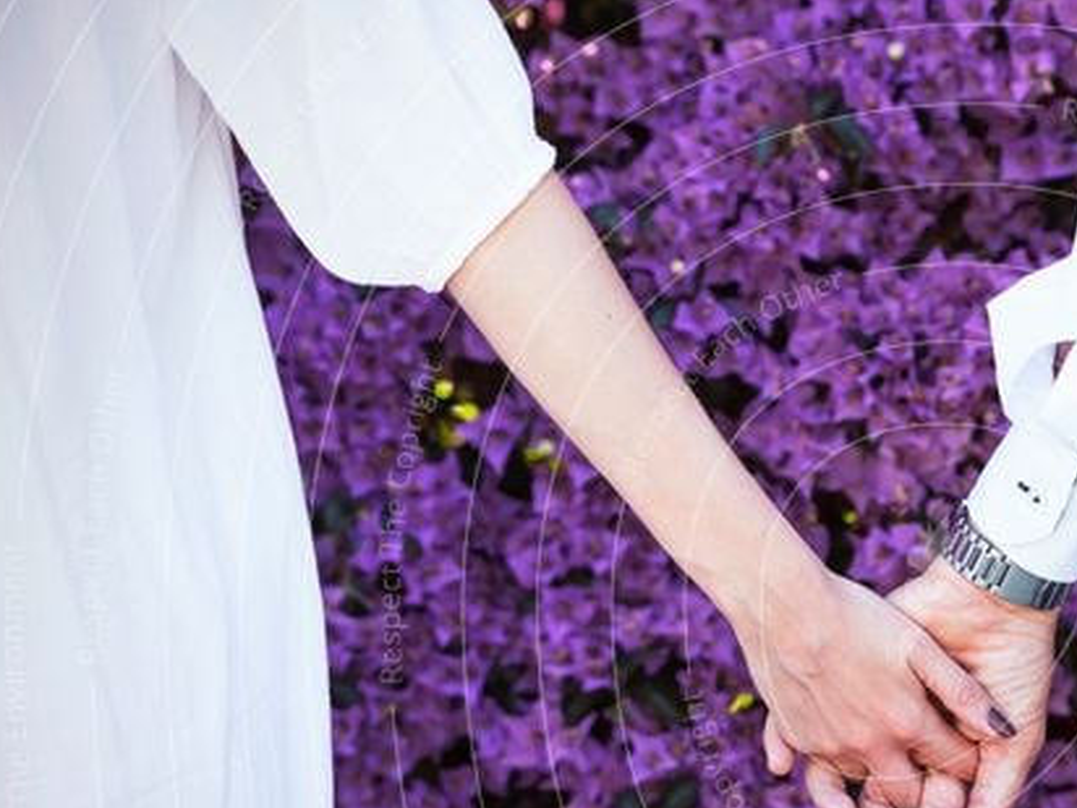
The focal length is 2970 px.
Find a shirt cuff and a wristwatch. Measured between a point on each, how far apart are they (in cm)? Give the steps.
Shirt cuff: at (1046, 503), depth ≈ 138.1 cm
Wristwatch: at (994, 566), depth ≈ 142.5 cm
Difference in the image plane ≈ 3.6 cm
Depth difference = 142.5 - 138.1 = 4.4 cm
Distance = √(difference in the image plane² + depth difference²) = √(3.6² + 4.4²) = 5.7 cm
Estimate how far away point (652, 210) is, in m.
1.562
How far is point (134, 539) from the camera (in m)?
1.241
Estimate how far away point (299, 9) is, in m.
1.249
